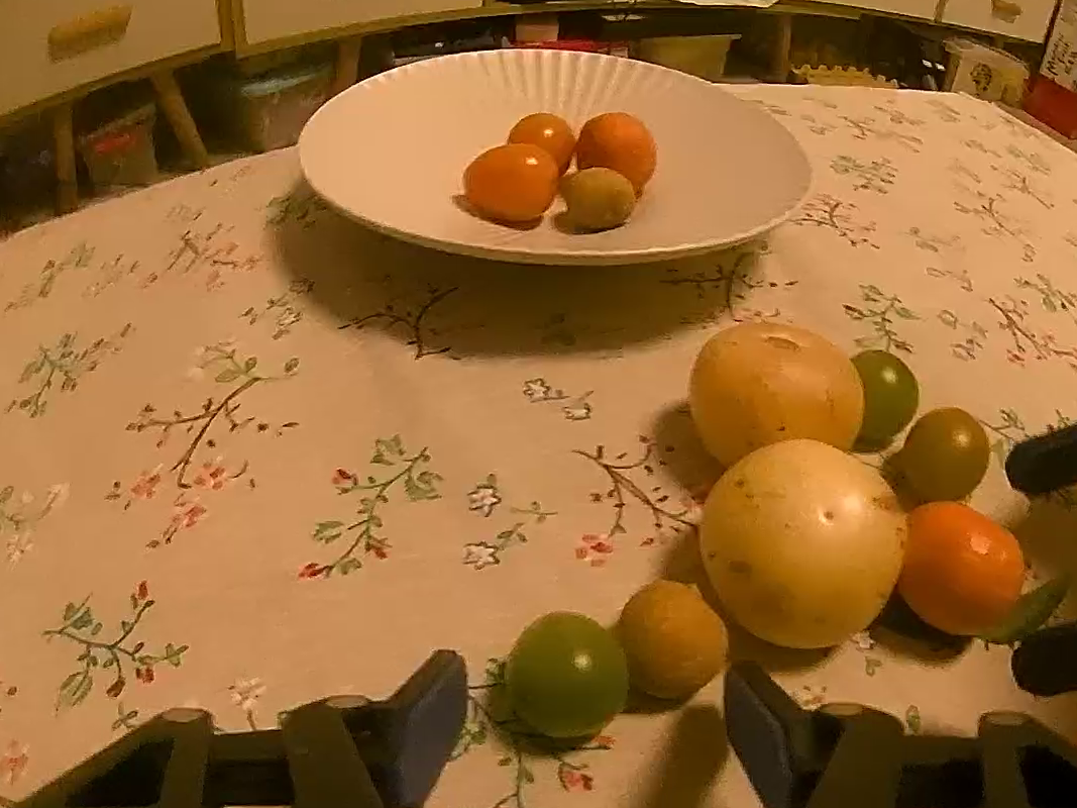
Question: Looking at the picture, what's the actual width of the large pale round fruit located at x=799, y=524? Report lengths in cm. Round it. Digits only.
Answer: 5

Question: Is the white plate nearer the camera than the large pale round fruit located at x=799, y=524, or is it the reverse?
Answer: large pale round fruit

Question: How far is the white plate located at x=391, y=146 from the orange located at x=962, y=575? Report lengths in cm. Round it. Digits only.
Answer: 28

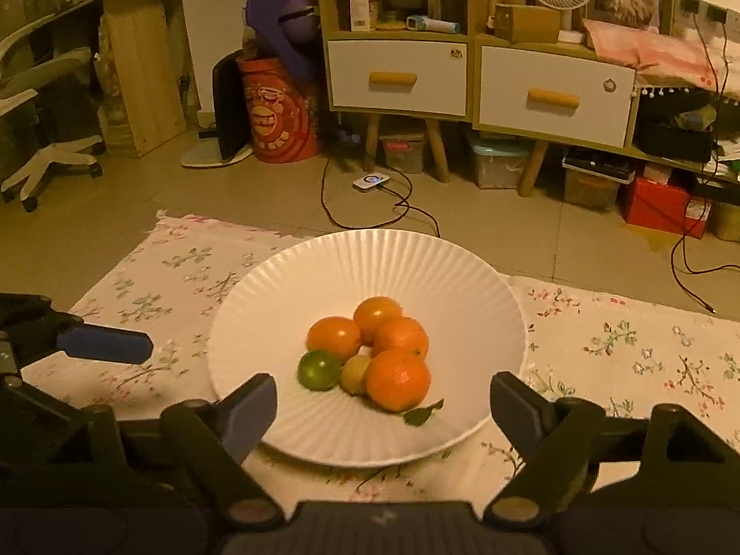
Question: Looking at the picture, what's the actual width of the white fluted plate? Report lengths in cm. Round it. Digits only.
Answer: 21

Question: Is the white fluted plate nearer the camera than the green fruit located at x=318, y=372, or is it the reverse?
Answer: green fruit

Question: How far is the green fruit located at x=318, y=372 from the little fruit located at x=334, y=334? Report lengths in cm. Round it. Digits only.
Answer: 3

